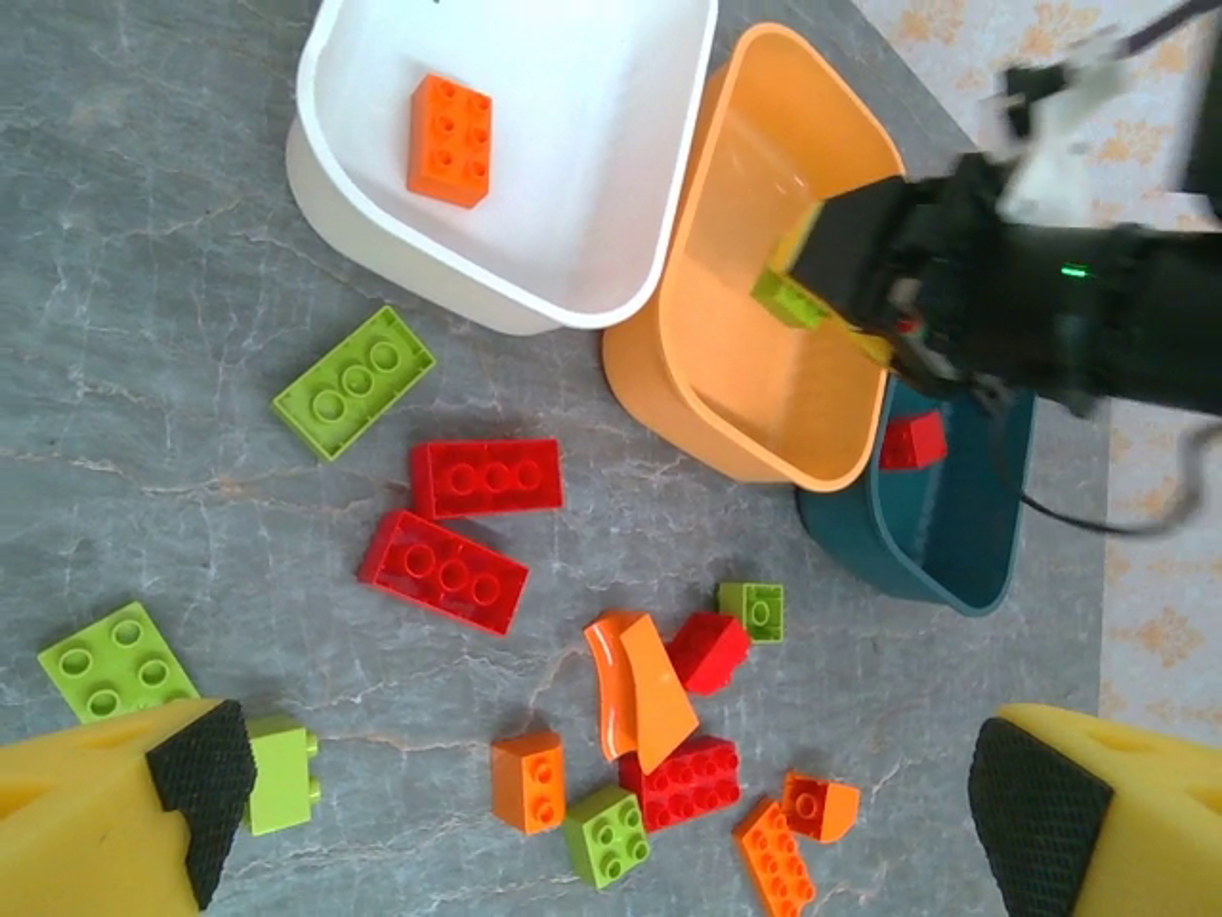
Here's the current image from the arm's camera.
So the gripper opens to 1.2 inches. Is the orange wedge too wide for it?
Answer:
yes
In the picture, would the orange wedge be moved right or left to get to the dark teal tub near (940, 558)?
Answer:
right
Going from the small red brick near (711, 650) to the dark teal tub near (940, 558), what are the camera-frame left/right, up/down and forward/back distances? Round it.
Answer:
7 inches right; 1 inch up; 6 inches forward
